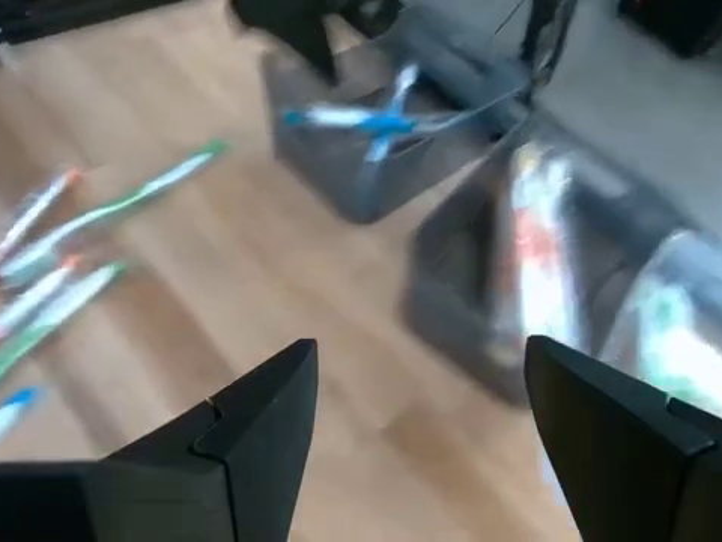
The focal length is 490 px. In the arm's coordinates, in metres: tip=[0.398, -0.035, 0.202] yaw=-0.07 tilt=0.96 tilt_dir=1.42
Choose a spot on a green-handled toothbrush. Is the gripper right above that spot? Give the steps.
Green-handled toothbrush: pixel (29, 264)
Spot straight below the gripper: (360, 509)
Offset right in the picture ≈ -0.231 m
Offset up in the picture ≈ 0.142 m
Picture right, in the arm's axes = (cos(yaw), sin(yaw)) = (cos(-0.07), sin(-0.07)) = (0.998, -0.070)
Picture up, in the arm's axes = (-sin(yaw), cos(yaw)) = (0.070, 0.998)
Move = offset right × picture right + offset up × picture up = -0.231 × (0.998, -0.070) + 0.142 × (0.070, 0.998) = (-0.221, 0.158) m
Target = tip + move = (0.398, -0.035) + (-0.221, 0.158) = (0.177, 0.123) m
Distance to move = √((-0.221)² + 0.158²) = 0.272 m
Lined up (within 0.02 m)? 0.272 ≥ 0.02, so no
